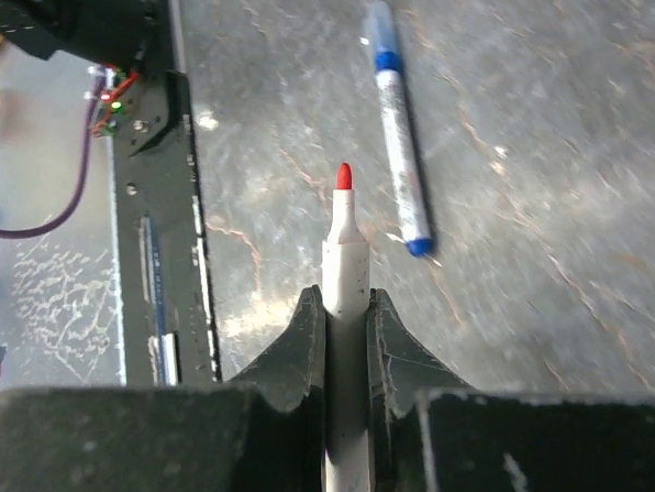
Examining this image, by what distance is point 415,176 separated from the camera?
0.717 feet

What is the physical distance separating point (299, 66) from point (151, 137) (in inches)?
6.36

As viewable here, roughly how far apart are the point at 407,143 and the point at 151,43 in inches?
11.07

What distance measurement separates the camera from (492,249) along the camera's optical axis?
0.197m

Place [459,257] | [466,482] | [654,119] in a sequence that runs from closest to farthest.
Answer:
[466,482]
[654,119]
[459,257]

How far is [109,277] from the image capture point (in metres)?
0.427

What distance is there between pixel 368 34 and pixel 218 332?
207 mm

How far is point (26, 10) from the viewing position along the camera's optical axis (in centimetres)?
32.8

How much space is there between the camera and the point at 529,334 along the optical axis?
0.183 metres

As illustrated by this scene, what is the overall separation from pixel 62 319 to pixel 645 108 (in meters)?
0.512

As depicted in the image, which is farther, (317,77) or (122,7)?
(122,7)

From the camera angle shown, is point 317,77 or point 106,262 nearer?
point 317,77

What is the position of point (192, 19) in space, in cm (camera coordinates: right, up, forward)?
(-10.6, 18.0, 38.3)

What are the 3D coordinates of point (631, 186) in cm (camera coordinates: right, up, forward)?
(11.0, 2.1, 16.4)

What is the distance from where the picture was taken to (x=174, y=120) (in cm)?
37.7

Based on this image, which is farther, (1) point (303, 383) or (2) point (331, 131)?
(2) point (331, 131)

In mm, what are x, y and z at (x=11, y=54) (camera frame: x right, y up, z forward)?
(-454, 276, 708)

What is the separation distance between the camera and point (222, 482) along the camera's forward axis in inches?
1.22

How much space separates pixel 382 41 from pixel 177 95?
20.4 cm

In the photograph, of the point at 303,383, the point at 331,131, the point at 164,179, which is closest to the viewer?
the point at 303,383

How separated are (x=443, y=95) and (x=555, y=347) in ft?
0.401

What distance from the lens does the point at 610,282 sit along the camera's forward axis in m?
0.165

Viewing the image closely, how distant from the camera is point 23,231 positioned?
395 mm
